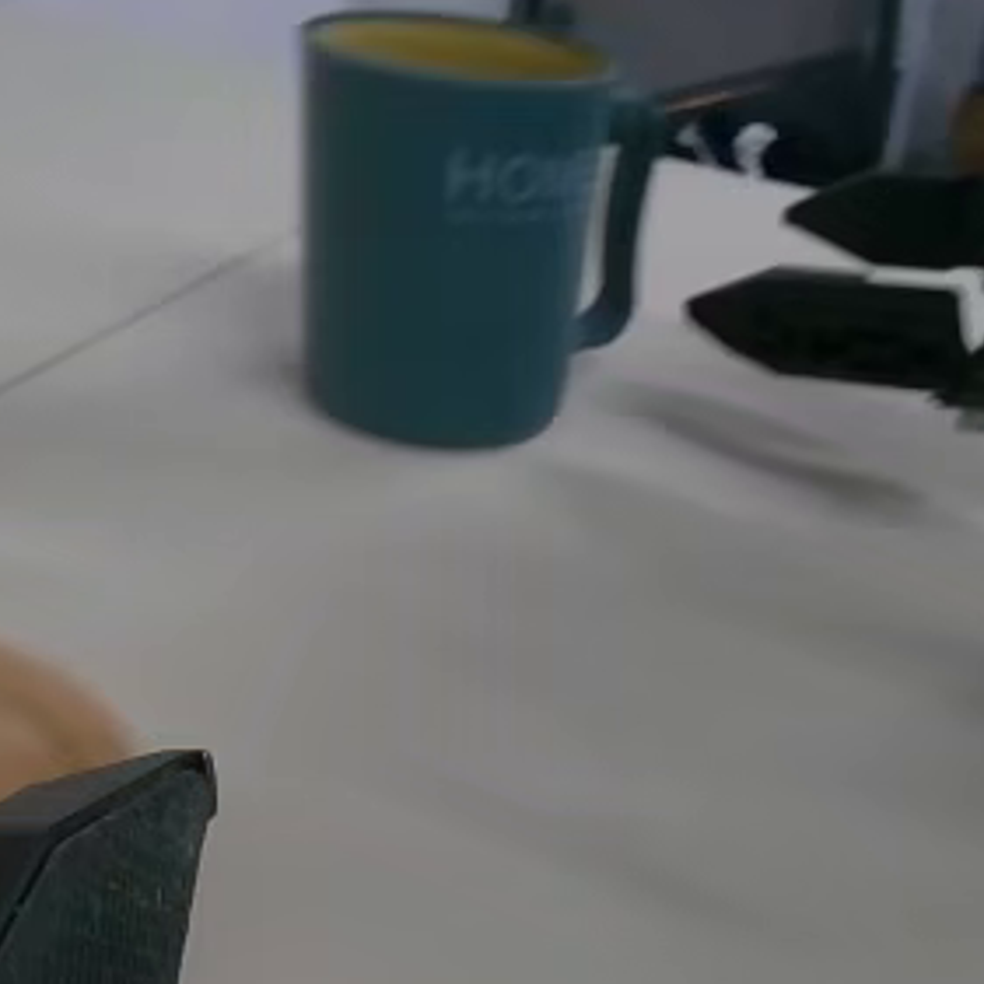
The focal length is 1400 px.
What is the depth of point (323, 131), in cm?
34.2
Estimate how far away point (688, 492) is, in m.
0.377
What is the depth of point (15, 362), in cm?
38.9
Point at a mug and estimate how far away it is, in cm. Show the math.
Position in the image: (456, 225)
Edges: (302, 231), (590, 231)
Size in the image = 590 - 302 = 288 px
True size ~ 7.5 cm
Distance from the camera = focal length * true size / size in the image = 1400 * 7.5 / 288 = 36.5 cm
